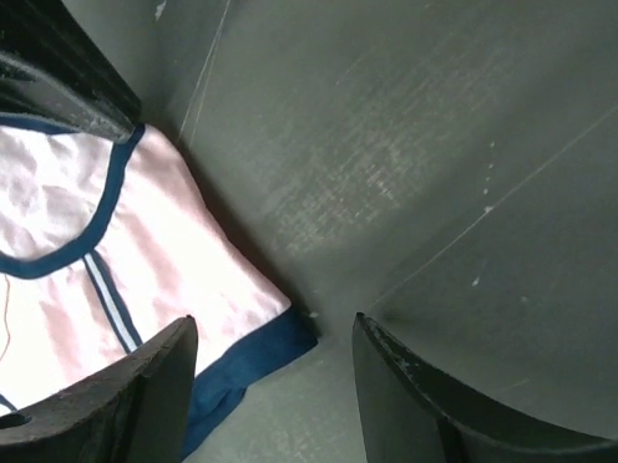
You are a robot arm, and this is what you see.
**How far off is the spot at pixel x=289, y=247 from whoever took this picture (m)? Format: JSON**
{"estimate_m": 0.160}

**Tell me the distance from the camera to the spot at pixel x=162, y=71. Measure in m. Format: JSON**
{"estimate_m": 0.167}

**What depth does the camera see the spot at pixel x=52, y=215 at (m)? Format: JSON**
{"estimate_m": 0.201}

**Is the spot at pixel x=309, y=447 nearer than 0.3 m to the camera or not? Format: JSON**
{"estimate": true}

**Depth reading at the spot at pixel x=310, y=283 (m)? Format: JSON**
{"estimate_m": 0.160}

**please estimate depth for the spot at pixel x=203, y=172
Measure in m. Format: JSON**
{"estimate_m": 0.169}

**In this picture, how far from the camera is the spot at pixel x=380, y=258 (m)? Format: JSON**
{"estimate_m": 0.148}

